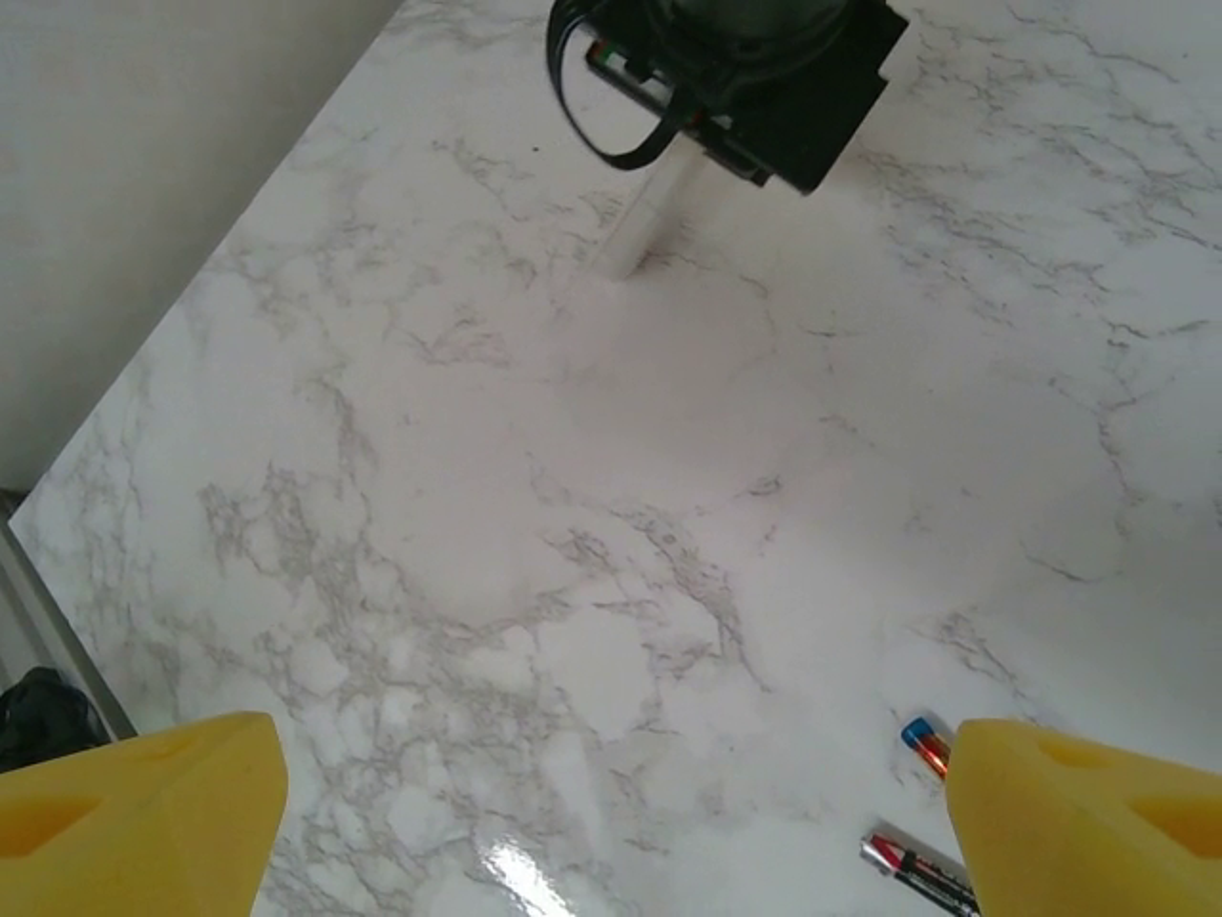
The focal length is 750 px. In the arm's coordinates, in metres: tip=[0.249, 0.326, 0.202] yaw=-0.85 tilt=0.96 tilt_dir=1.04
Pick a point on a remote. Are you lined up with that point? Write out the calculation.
Remote: pixel (640, 228)
Where the gripper would land if it went straight down: (846, 810)
Offset right in the picture ≈ -0.061 m
Offset up in the picture ≈ 0.257 m
Picture right, in the arm's axes = (cos(yaw), sin(yaw)) = (cos(-0.85), sin(-0.85)) = (0.660, -0.751)
Picture up, in the arm's axes = (-sin(yaw), cos(yaw)) = (0.751, 0.660)
Move = offset right × picture right + offset up × picture up = -0.061 × (0.660, -0.751) + 0.257 × (0.751, 0.660) = (0.153, 0.215) m
Target = tip + move = (0.249, 0.326) + (0.153, 0.215) = (0.402, 0.541) m
Distance to move = √(0.153² + 0.215²) = 0.264 m
Lined up (within 0.02 m)? 0.264 ≥ 0.02, so no
